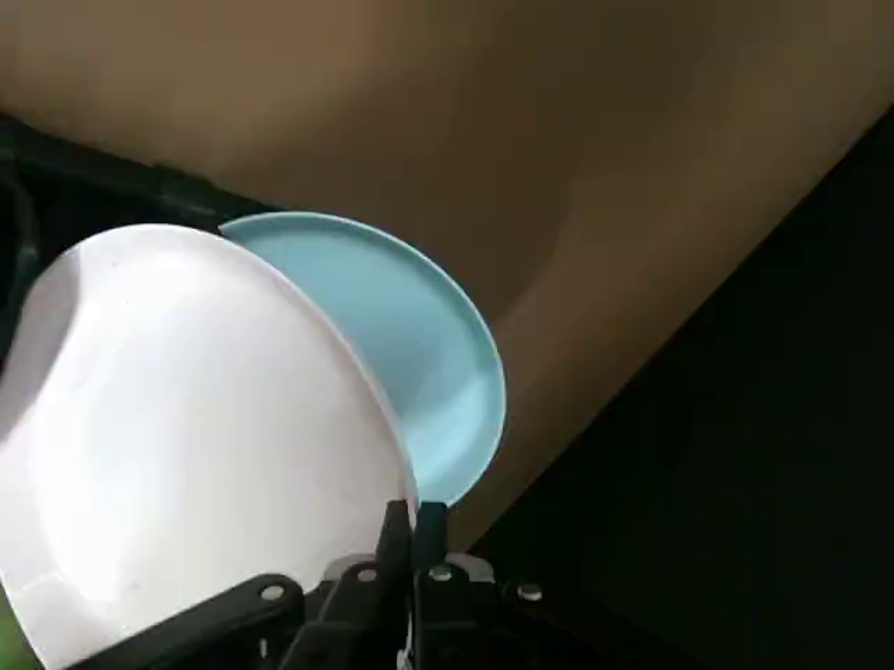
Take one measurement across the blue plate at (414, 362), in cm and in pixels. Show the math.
Actual size ≈ 14.8 cm
Edge pixels: (306, 213), (491, 461)
Size in pixels = sqrt((491 - 306)^2 + (461 - 213)^2) = 309 px
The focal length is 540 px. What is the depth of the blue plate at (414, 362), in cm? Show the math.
Distance = focal length * actual size / size in pixels = 540 * 14.8 / 309 = 25.9 cm
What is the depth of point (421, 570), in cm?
11.3
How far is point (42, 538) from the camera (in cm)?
19.9
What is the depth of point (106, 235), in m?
0.166
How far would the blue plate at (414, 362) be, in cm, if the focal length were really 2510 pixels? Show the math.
Distance = focal length * actual size / size in pixels = 2510 * 14.8 / 309 = 120.2 cm
